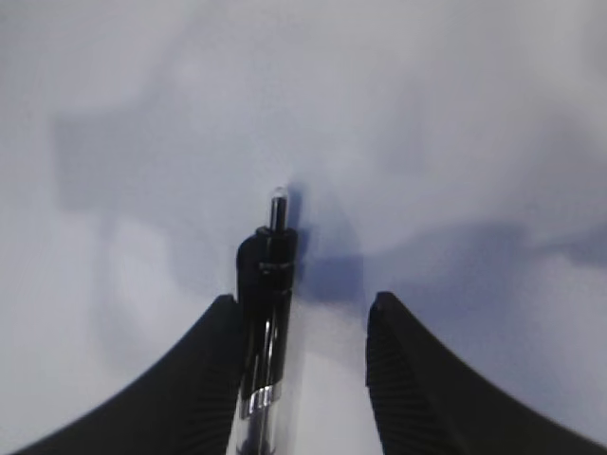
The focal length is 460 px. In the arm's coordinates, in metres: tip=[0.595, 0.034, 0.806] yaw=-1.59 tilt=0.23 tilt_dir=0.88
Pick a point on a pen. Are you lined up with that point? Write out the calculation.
Pen: pixel (265, 351)
Going straight down, the gripper lands at: (306, 289)
Offset right in the picture ≈ -0.010 m
Offset up in the picture ≈ -0.013 m
Picture right, in the arm's axes = (cos(yaw), sin(yaw)) = (cos(-1.59), sin(-1.59)) = (-0.019, -1.000)
Picture up, in the arm's axes = (-sin(yaw), cos(yaw)) = (1.000, -0.019)
Move = offset right · picture right + offset up · picture up = -0.010 · (-0.019, -1.000) + (-0.013) · (1.000, -0.019) = (-0.013, 0.010) m
Goal = tip + move = (0.595, 0.034) + (-0.013, 0.010) = (0.582, 0.044) m
Distance to move = √((-0.013)² + 0.010²) = 0.016 m
Lined up (within 0.02 m)? 0.016 < 0.02, so yes
